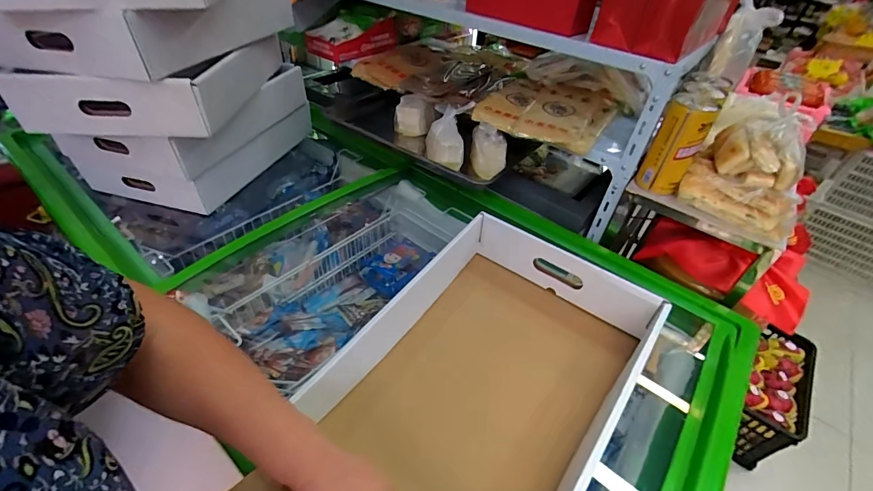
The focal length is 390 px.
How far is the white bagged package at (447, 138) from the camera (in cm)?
104.3
